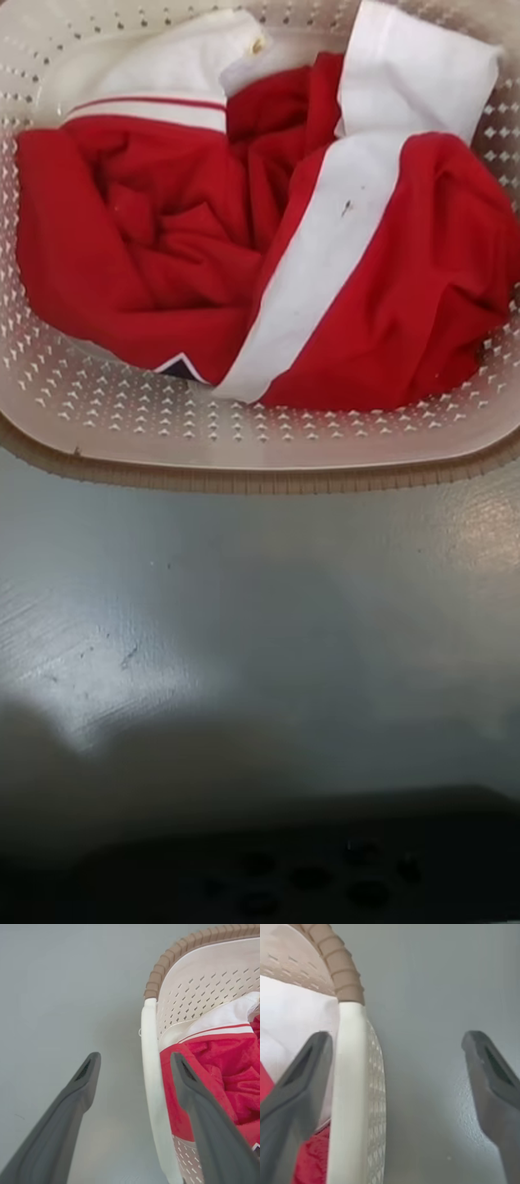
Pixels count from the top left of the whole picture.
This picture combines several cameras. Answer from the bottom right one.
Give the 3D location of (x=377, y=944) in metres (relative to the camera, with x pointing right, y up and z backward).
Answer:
(-0.010, 0.093, -0.274)

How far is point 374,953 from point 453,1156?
0.167 m

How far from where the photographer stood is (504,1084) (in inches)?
3.39

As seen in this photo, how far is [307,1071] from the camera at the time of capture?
0.092 metres

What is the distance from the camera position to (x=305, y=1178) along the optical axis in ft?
0.558

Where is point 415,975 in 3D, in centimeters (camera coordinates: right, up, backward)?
(2.1, 6.4, -26.2)

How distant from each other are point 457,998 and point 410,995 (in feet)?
0.119

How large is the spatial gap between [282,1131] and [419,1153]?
17.8cm

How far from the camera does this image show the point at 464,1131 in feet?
0.783

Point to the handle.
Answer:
(348, 1111)

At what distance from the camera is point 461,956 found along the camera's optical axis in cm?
25.8

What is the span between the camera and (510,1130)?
7.8 cm

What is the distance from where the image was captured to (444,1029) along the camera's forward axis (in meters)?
0.251

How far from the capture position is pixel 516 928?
0.252 m
